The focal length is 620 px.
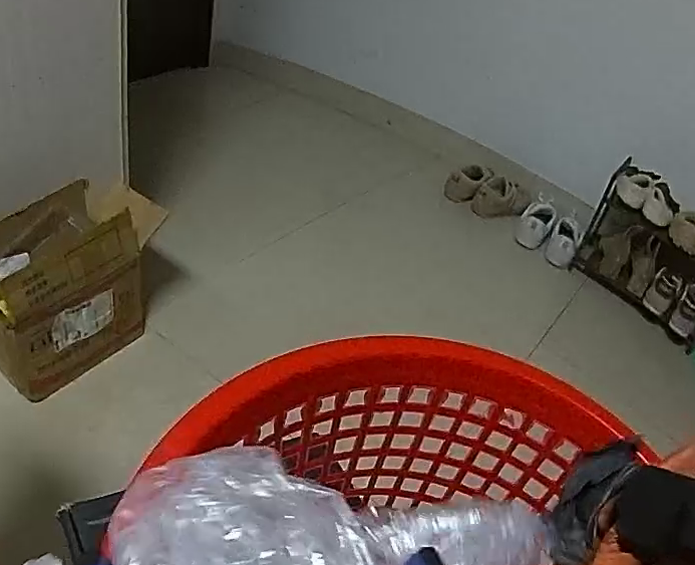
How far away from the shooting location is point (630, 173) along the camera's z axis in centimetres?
145.9

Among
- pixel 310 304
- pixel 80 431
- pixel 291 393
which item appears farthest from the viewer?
pixel 310 304

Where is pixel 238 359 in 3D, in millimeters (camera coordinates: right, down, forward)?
(-195, 137, 1087)

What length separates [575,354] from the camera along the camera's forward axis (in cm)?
130.9

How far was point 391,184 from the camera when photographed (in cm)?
170.7

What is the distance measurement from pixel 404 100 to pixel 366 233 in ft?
2.239

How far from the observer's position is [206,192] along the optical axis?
1504mm

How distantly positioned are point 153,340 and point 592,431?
3.208ft

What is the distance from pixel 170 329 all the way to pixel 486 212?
94.4cm

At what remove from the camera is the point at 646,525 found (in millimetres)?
124

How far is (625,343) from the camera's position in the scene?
1.382m

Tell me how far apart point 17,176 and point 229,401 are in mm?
878

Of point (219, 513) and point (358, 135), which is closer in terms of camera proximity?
point (219, 513)

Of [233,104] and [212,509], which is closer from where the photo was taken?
[212,509]

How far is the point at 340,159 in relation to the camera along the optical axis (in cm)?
176.6

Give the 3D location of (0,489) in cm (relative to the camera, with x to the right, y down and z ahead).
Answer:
(-51.9, 29.5, 78.4)

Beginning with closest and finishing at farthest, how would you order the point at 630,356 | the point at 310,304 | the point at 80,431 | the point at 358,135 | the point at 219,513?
the point at 219,513 < the point at 80,431 < the point at 310,304 < the point at 630,356 < the point at 358,135

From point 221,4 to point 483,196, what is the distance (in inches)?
49.10

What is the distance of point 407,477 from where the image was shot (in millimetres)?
242

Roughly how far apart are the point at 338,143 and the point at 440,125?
333 millimetres

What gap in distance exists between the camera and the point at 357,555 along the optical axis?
113mm

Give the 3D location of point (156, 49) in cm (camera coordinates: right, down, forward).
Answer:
(-63.3, -85.2, 202.3)

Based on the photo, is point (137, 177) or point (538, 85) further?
point (538, 85)
